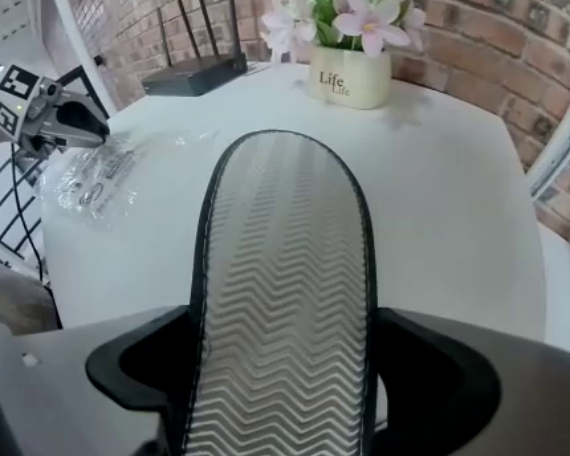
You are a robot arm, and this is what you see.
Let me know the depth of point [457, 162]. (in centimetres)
About 18.2 centimetres.
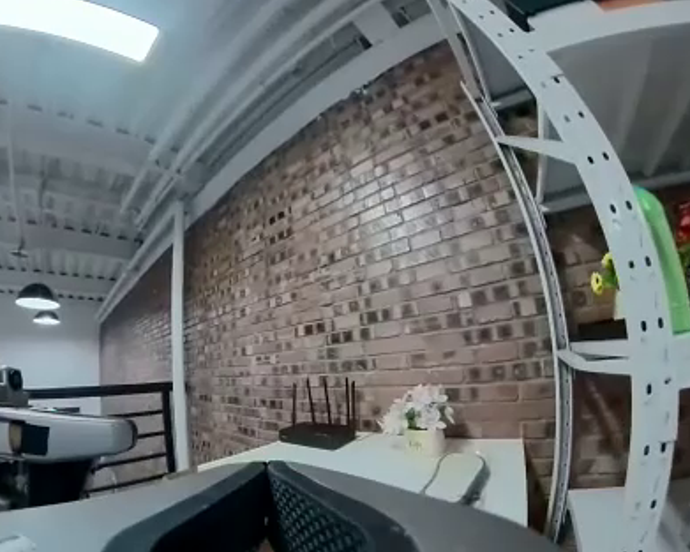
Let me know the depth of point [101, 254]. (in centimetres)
About 267.3 centimetres.
